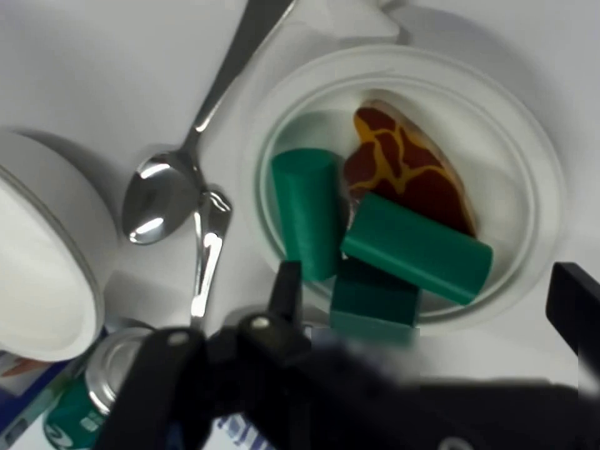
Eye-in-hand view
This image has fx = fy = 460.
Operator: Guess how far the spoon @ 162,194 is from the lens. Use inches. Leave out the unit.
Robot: 10.1
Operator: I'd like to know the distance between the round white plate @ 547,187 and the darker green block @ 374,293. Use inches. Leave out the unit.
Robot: 3.6
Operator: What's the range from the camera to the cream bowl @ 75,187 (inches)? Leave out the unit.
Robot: 10.7
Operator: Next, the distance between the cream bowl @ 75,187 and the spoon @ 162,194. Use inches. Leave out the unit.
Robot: 2.1
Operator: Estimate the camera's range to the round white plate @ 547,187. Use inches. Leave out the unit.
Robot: 7.6
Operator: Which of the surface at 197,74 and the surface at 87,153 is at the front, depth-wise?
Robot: surface at 197,74
